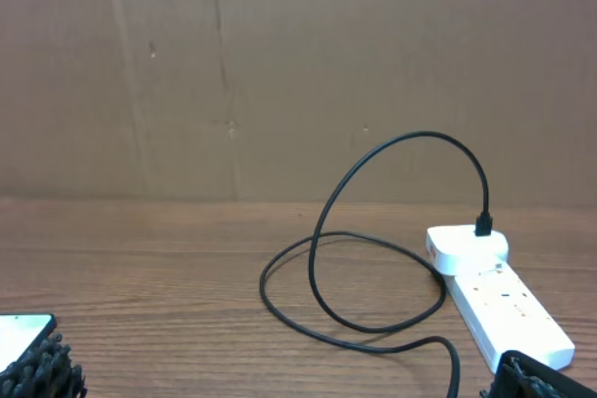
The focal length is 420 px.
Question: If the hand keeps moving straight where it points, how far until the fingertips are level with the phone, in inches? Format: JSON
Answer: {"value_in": 8.8}

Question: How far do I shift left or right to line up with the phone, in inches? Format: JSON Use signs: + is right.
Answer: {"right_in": -10.4}

